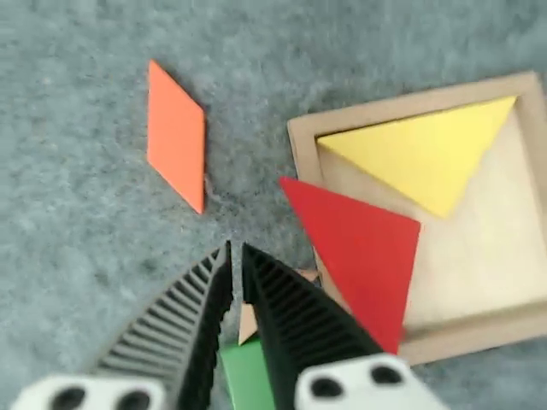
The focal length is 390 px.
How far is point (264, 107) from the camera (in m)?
0.176
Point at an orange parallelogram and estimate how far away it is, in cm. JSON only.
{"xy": [178, 135], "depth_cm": 16.5}
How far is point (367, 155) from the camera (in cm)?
16.0
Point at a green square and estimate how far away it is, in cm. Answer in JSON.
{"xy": [248, 381], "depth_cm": 16.0}
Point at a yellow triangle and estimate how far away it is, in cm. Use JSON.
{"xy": [426, 153], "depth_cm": 16.0}
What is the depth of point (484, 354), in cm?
16.4
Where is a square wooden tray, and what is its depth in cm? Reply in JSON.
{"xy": [300, 141], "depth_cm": 16.2}
